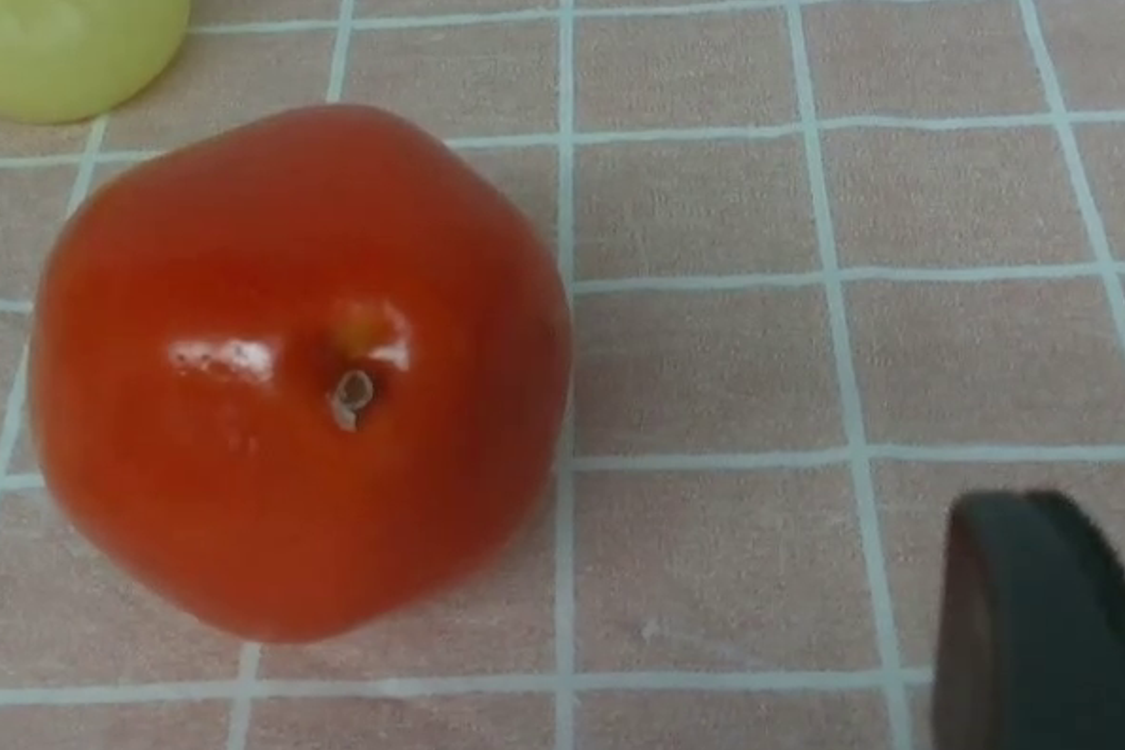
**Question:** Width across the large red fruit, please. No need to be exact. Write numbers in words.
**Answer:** eight centimetres

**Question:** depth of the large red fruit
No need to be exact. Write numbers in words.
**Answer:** twenty-two centimetres

